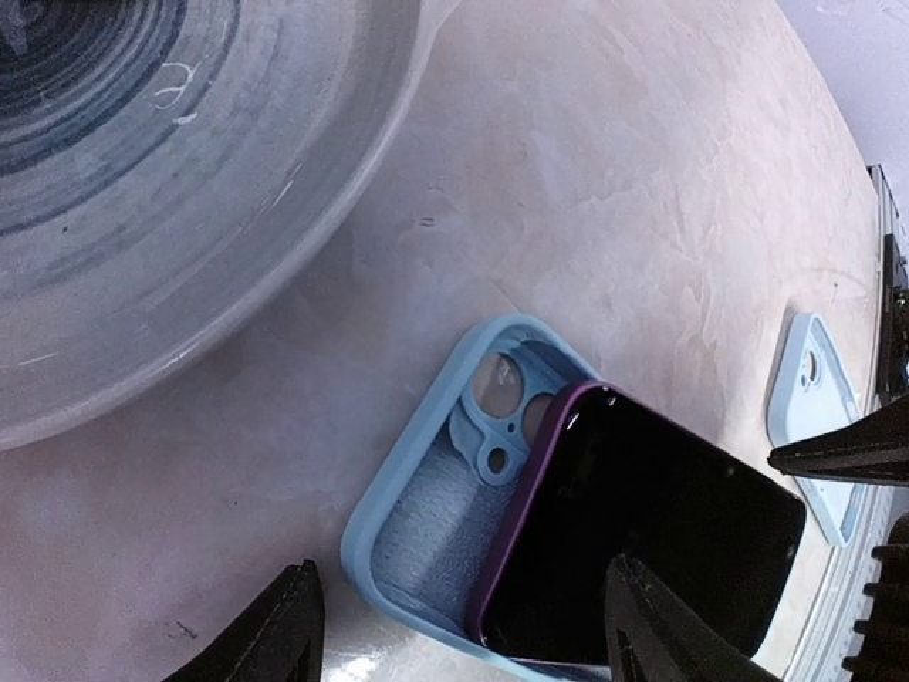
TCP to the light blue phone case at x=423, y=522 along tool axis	1.7 cm
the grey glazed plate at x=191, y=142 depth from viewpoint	8.4 cm
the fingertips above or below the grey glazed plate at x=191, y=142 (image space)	Below
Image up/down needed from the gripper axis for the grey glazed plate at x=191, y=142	Up
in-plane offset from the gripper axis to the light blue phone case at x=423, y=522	Left by 0.8 cm / up by 0.3 cm
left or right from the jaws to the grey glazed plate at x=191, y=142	Left
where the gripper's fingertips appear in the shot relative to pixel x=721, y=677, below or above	Above
